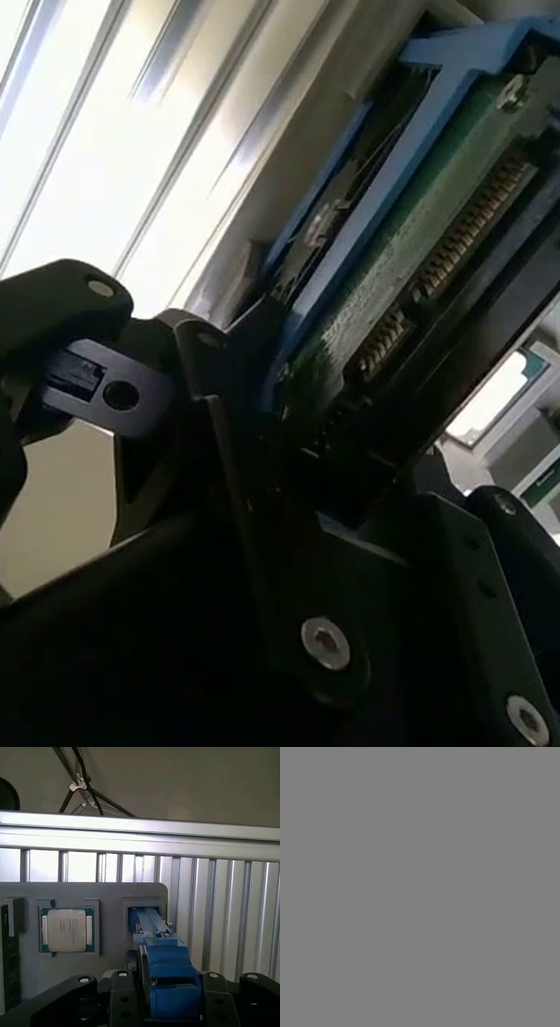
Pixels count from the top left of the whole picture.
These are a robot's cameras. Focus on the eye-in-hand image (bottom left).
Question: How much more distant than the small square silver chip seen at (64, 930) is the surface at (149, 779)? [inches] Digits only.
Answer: 32.9

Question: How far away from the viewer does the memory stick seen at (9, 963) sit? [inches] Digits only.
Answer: 8.8

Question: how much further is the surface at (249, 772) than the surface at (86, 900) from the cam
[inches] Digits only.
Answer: 34.1

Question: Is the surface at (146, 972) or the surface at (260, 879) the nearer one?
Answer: surface at (146, 972)

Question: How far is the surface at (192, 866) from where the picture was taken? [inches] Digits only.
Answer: 10.2

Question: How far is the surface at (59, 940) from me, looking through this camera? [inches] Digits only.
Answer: 8.9

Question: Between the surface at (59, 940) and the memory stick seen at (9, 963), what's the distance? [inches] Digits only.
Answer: 2.2

